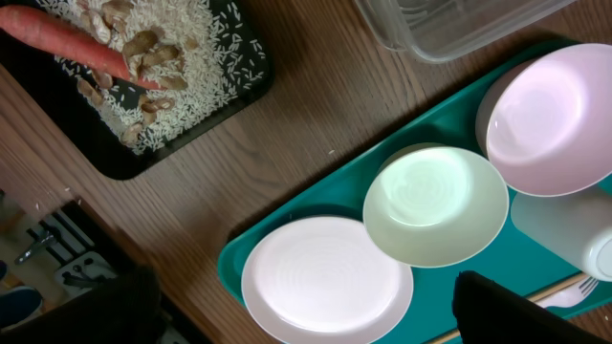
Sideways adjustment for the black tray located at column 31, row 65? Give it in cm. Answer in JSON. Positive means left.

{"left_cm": 24}

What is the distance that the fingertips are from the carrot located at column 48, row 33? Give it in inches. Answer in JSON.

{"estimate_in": 12}

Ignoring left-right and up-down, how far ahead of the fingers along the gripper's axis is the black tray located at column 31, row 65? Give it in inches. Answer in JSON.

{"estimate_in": 8}

